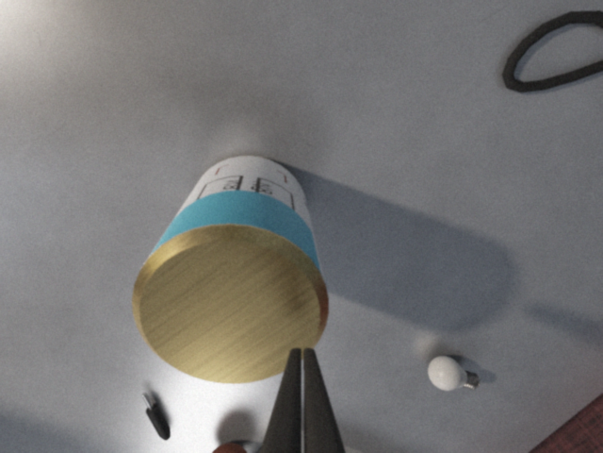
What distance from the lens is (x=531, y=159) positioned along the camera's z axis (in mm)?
228

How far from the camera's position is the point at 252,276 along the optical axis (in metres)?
0.122

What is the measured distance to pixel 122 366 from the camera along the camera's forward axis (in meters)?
0.276

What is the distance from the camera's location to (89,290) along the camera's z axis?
0.806 feet

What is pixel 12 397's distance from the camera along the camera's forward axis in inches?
11.10

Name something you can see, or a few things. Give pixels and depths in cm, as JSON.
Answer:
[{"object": "bulb", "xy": [451, 375], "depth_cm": 27.4}, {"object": "can", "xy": [235, 276], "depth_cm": 12.2}, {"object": "plug", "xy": [156, 418], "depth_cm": 29.0}]

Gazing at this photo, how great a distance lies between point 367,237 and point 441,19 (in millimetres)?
136

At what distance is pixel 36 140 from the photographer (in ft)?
0.663

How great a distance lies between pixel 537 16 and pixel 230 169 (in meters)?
0.190

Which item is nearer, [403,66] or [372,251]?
[403,66]

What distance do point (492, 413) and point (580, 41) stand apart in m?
0.315

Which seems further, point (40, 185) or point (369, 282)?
point (369, 282)

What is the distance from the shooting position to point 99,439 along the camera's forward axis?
0.309 metres

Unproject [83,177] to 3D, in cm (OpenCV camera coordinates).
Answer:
(-13.3, -3.0, 21.3)

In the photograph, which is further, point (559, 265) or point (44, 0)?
point (559, 265)

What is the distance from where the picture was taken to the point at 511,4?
0.190 meters

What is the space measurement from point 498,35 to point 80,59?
231 millimetres

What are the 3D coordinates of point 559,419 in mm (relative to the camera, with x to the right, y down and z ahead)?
(254, 190, 343)
